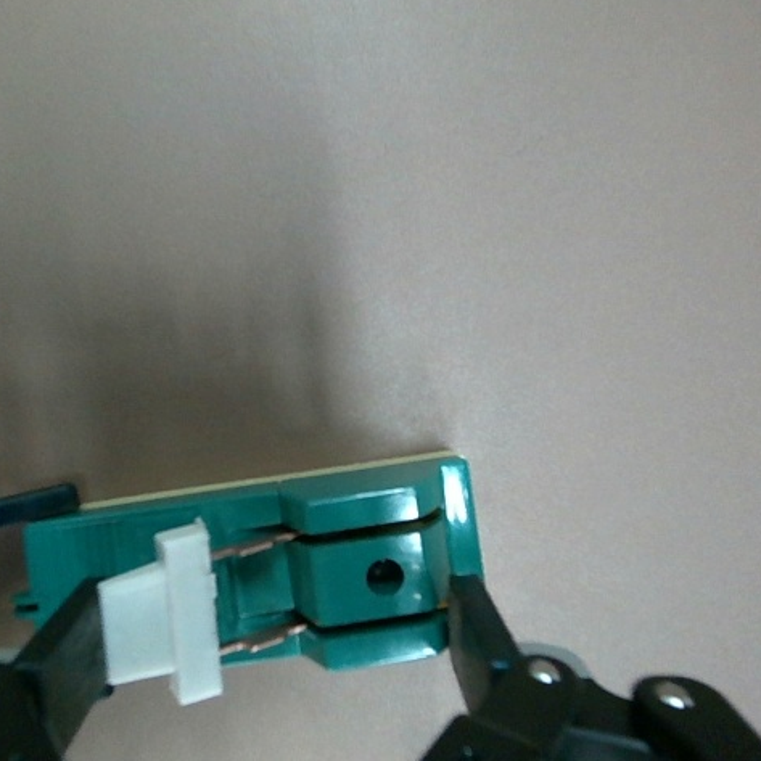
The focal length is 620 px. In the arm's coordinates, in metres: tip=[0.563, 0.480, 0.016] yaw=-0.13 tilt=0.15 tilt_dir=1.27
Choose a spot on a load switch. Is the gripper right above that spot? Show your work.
Load switch: at (364, 578)
Where the gripper would land: (280, 603)
Offset right in the image ≈ 0.021 m
Offset up in the image ≈ 0.011 m
Image right, in the arm's axes = (cos(yaw), sin(yaw)) = (cos(-0.13), sin(-0.13)) = (0.992, -0.130)
Image up, in the arm's axes = (-sin(yaw), cos(yaw)) = (0.130, 0.992)
Move = offset right × image right + offset up × image up = 0.021 × (0.992, -0.130) + 0.011 × (0.130, 0.992) = (0.022, 0.008) m
New position = tip + move = (0.563, 0.480) + (0.022, 0.008) = (0.585, 0.488) m
Distance to move = √(0.022² + 0.008²) = 0.023 m
Lined up (within 0.02 m)? 0.023 ≥ 0.02, so no
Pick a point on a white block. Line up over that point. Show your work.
White block: at (163, 607)
Where the gripper would land: (280, 603)
Offset right in the image ≈ -0.025 m
Offset up in the image ≈ 0.007 m
Image right, in the arm's axes = (cos(yaw), sin(yaw)) = (cos(-0.13), sin(-0.13)) = (0.992, -0.130)
Image up, in the arm's axes = (-sin(yaw), cos(yaw)) = (0.130, 0.992)
Move = offset right × image right + offset up × image up = -0.025 × (0.992, -0.130) + 0.007 × (0.130, 0.992) = (-0.024, 0.010) m
New position = tip + move = (0.563, 0.480) + (-0.024, 0.010) = (0.539, 0.490) m
Distance to move = √((-0.024)² + 0.010²) = 0.026 m
Lined up before moving (within 0.02 m)? 0.026 ≥ 0.02, so no
